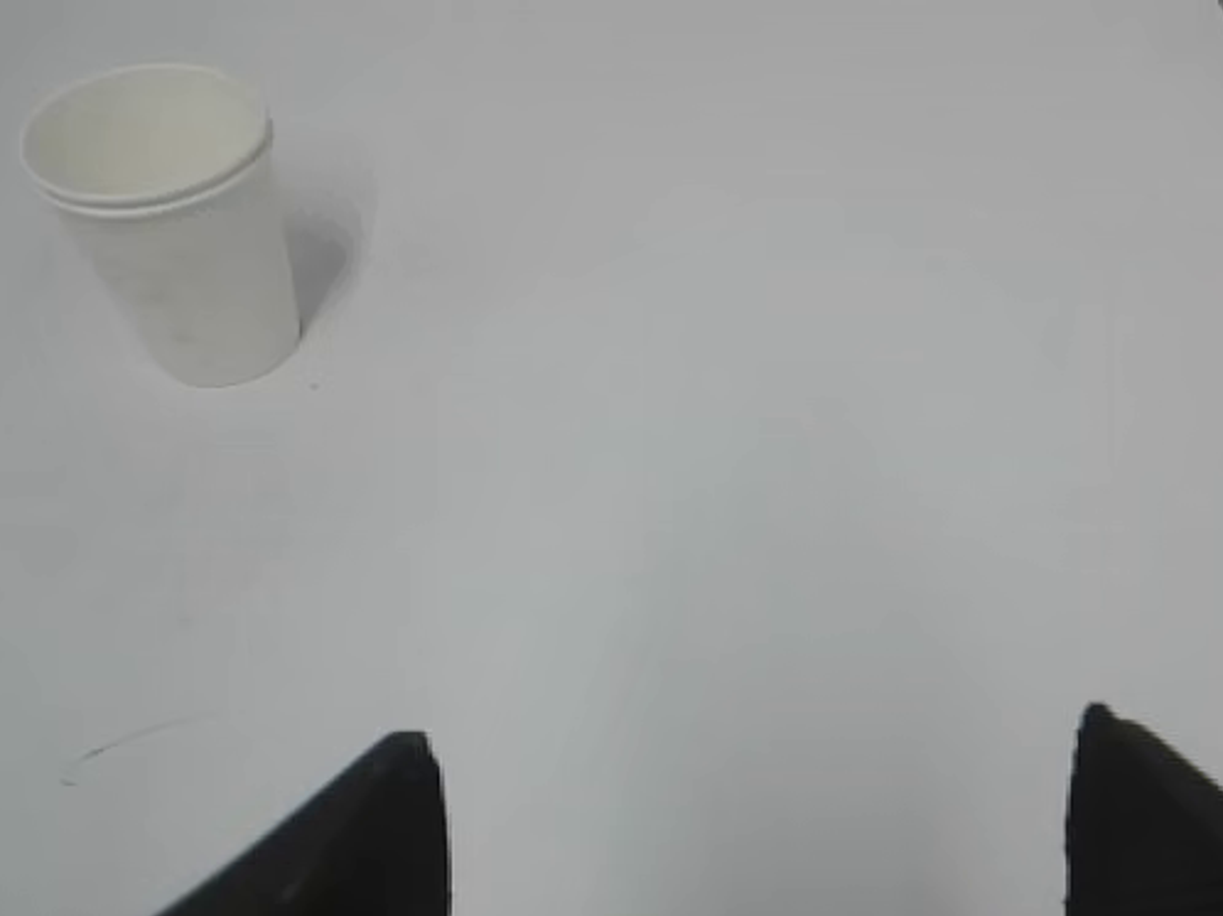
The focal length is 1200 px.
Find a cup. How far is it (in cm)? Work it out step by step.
Location: (175, 222)
Edges: (98, 276), (271, 155)
Apparent size = sqrt((271 - 98)^2 + (276 - 155)^2) = 211 px
Physical size ≈ 6.6 cm
Distance from the camera = focal length * physical size / apparent size = 1200 * 6.6 / 211 = 37.5 cm
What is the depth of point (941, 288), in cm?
49.6
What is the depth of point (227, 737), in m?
0.350
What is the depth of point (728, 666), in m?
0.377
